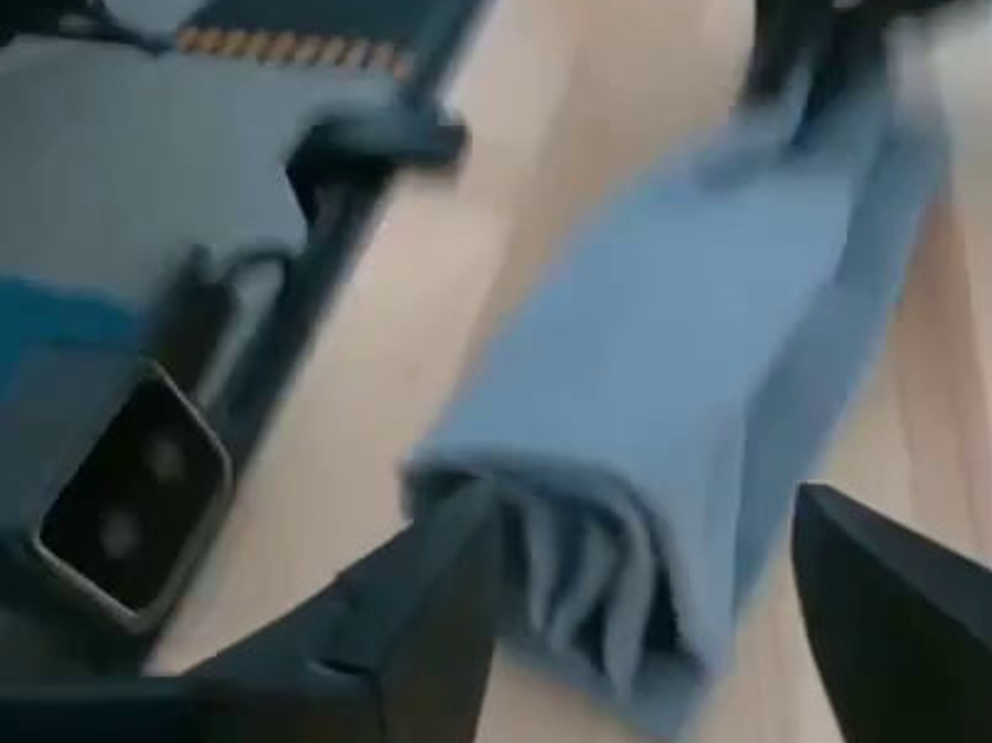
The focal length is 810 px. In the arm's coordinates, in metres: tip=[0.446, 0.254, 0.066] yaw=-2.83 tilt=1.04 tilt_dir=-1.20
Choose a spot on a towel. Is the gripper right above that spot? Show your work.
Towel: pixel (638, 419)
Spot straight below the gripper: (654, 666)
Error right in the picture ≈ -0.001 m
Error up in the picture ≈ 0.040 m
Picture right, in the arm's axes = (cos(yaw), sin(yaw)) = (cos(-2.83), sin(-2.83)) = (-0.952, -0.307)
Picture up, in the arm's axes = (-sin(yaw), cos(yaw)) = (0.307, -0.952)
Move = error right · picture right + error up · picture up = -0.001 · (-0.952, -0.307) + 0.040 · (0.307, -0.952) = (0.013, -0.038) m
Goal = tip + move = (0.446, 0.254) + (0.013, -0.038) = (0.459, 0.216) m
Length of the move = √(0.013² + (-0.038)²) = 0.040 m
Lined up (within 0.02 m)? 0.040 ≥ 0.02, so no
